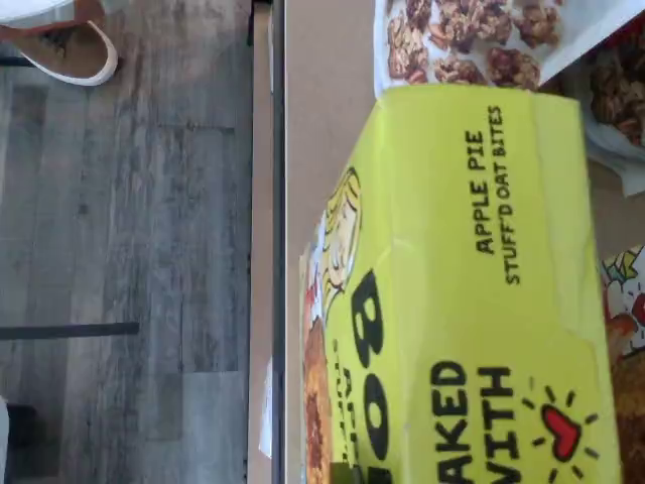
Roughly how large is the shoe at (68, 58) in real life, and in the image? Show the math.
Physical size: about 13.0 cm
Endpoints: (36, 66), (114, 48)
Size in pixels = sqrt((114 - 36)^2 + (66 - 48)^2) = 80 px
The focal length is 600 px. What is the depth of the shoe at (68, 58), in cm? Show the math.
Depth = focal length * physical size / size in pixels = 600 * 13.0 / 80 = 97.5 cm
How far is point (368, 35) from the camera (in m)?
0.32
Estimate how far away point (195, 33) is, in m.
1.12
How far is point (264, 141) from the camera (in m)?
1.00
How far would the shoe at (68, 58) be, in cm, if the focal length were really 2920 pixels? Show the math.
Depth = focal length * physical size / size in pixels = 2920 * 13.0 / 80 = 474.5 cm
